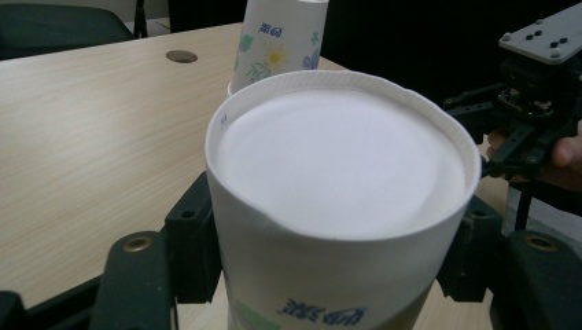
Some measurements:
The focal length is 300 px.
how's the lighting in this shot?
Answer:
it's fairly dim and a bit dull, with the background on the right nearly black.
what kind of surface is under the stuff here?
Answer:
a light wood-look table
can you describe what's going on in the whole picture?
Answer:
a white paper cup, turned upside down, sits between the dark jaws of a gripper, with another printed paper cup standing behind it on a pale table. on the right there's a second dark mechanical device with part of a hand next to it, and a dark green seat shows in the top left.
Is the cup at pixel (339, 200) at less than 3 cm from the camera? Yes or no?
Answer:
No
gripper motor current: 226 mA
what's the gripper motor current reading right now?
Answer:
the gripper motor current is 226 mA.
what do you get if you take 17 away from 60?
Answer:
43
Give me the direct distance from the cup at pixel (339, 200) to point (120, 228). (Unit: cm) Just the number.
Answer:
23.4
